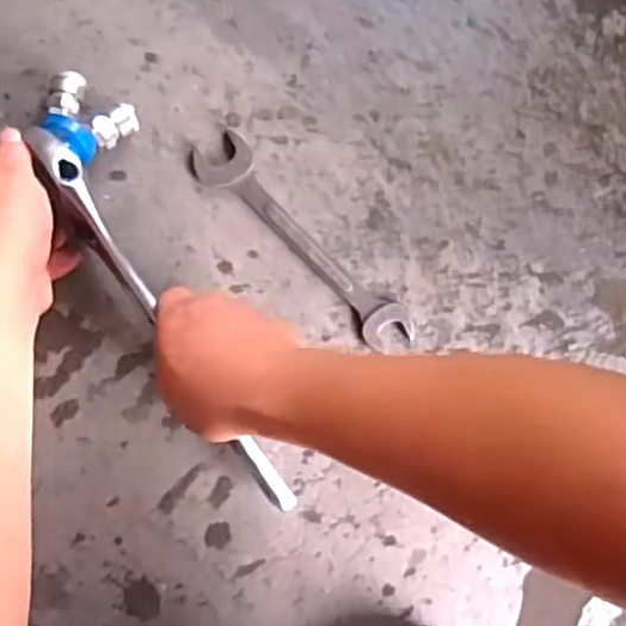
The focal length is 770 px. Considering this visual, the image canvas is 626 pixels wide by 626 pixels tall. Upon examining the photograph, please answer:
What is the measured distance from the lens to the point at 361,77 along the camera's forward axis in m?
0.554

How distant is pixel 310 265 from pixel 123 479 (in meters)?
0.200

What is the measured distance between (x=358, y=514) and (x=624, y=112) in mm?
368

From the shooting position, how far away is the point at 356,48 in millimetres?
553

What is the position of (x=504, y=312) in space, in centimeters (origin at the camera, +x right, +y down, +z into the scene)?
(14.5, -0.2, 58.4)

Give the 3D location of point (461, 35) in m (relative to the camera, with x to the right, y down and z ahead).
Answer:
(0.111, -0.209, 0.567)

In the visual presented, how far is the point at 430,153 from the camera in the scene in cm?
56.8

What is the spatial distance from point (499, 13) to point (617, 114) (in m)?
0.120

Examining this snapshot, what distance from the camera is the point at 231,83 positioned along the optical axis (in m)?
0.539

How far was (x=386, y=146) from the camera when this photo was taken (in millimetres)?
562

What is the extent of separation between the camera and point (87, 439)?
542 millimetres

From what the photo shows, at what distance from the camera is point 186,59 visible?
53.4 cm

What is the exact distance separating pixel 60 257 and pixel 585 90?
408mm

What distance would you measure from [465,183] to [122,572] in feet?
1.226

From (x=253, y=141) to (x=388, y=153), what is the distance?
10.0 centimetres

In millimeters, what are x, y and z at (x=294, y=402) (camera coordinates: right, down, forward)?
(-9, 43, 384)

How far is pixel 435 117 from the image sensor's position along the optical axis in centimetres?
56.6

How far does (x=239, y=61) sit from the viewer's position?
53.9 cm
